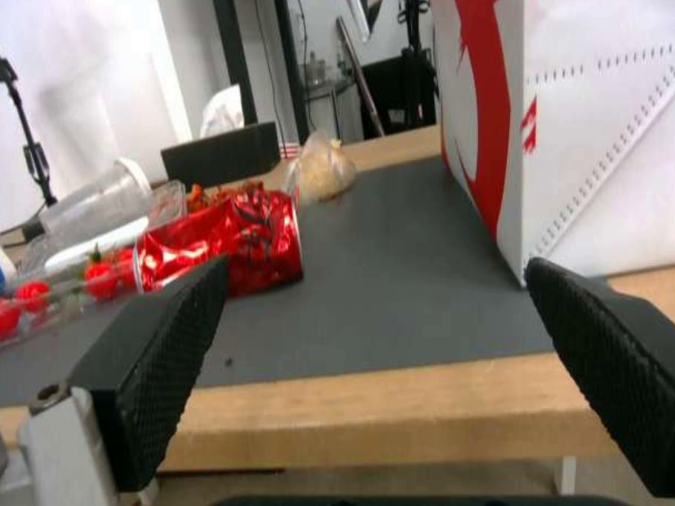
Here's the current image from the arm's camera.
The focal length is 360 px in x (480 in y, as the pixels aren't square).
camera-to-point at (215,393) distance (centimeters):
22.1
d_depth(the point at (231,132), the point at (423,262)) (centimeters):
44.5
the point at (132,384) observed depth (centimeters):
7.1
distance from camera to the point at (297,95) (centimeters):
143.7
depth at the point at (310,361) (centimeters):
22.1
